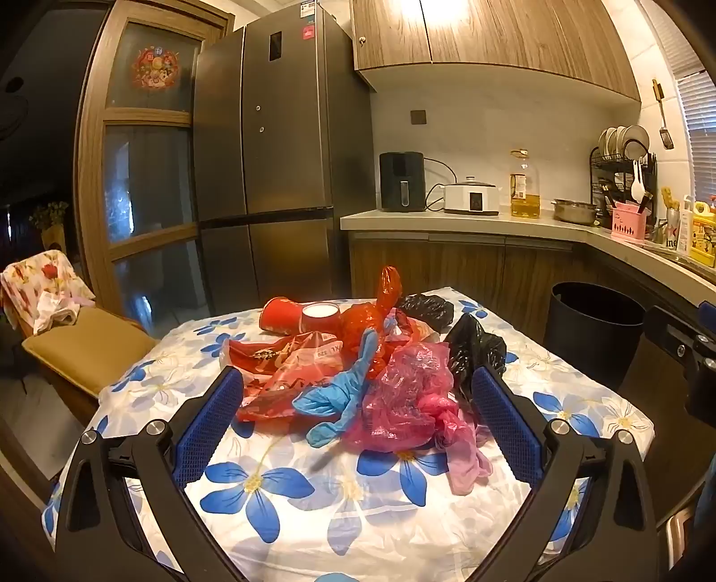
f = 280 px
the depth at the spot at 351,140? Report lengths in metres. Roughly 1.105 metres.
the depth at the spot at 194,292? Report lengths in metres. Roughly 1.290 metres.
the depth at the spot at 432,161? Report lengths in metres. Roughly 1.347 metres.
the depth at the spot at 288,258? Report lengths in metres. Roughly 1.053 metres.
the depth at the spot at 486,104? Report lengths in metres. Roughly 1.139 metres.
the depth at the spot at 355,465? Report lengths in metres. Roughly 0.223 metres.
